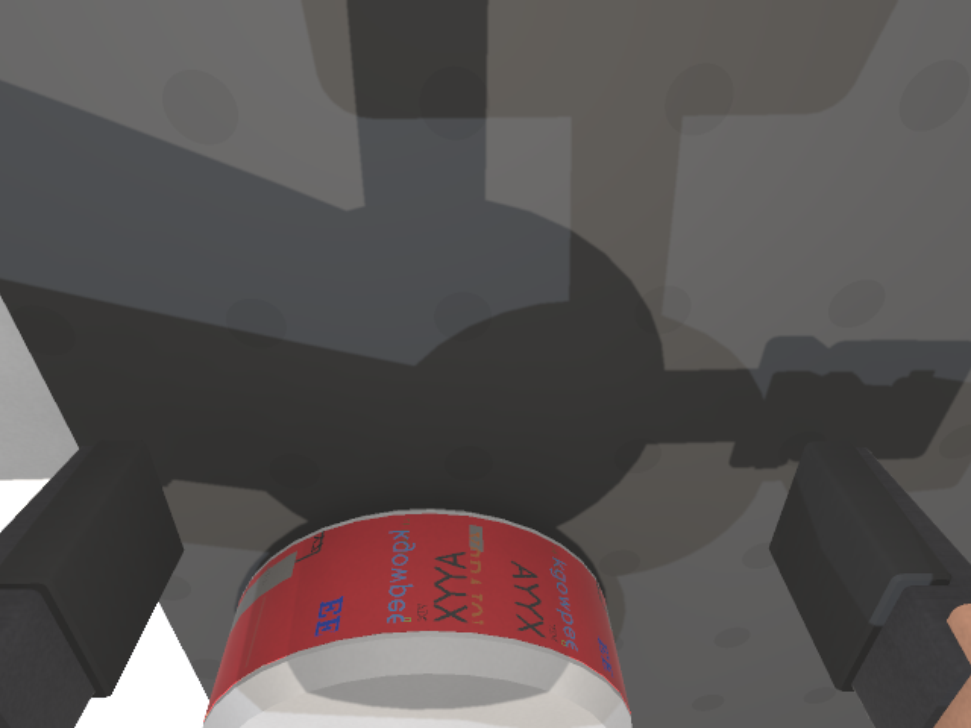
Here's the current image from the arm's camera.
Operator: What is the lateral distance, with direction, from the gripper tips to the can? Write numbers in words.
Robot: Left: one centimetre
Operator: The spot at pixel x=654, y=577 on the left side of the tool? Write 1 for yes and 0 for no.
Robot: 0
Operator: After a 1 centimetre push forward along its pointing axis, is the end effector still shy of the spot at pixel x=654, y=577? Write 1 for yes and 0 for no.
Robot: 1
